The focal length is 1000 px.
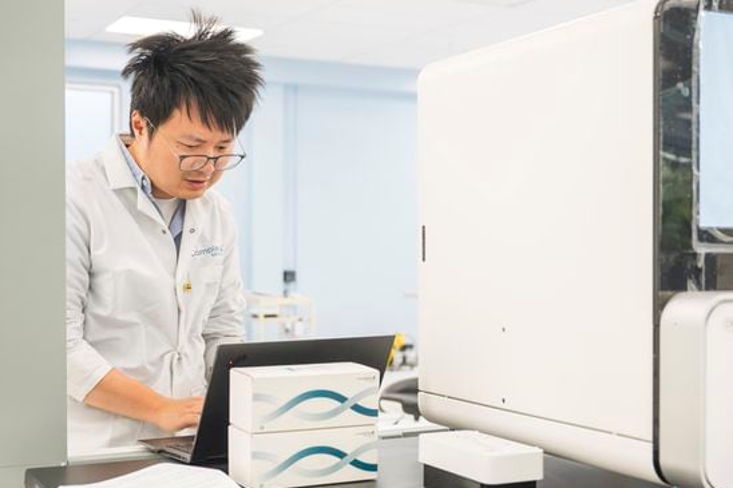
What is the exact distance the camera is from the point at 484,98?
1.22 m

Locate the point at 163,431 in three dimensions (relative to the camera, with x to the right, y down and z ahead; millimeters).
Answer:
(-324, 299, 1598)

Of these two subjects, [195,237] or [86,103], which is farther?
[86,103]

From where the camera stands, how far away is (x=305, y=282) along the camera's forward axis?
8.11 metres

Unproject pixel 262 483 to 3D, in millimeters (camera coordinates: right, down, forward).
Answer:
(-116, 269, 1119)

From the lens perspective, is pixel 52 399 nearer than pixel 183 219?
Yes

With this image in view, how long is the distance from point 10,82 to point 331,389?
0.57 metres

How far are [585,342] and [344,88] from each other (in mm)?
7307

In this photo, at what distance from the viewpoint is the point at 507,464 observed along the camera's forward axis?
3.44ft

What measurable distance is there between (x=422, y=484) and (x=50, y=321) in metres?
0.53

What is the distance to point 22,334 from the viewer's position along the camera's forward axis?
1285mm

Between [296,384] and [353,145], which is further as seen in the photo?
[353,145]

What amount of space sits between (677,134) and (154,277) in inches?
38.2

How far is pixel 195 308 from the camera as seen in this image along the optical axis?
1.73 metres

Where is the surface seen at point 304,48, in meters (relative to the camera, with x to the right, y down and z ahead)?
(-0.45, -1.40, 7.26)

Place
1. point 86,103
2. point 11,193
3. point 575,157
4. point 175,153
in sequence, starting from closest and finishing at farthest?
point 575,157 → point 11,193 → point 175,153 → point 86,103

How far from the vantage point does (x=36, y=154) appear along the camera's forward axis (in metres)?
1.30

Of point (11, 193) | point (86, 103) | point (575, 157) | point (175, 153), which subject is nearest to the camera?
point (575, 157)

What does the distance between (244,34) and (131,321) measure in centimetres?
523

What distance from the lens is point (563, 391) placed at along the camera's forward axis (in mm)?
1056

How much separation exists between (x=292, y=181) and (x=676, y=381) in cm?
723

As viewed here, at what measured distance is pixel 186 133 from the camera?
1591mm

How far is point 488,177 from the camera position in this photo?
1.21 m
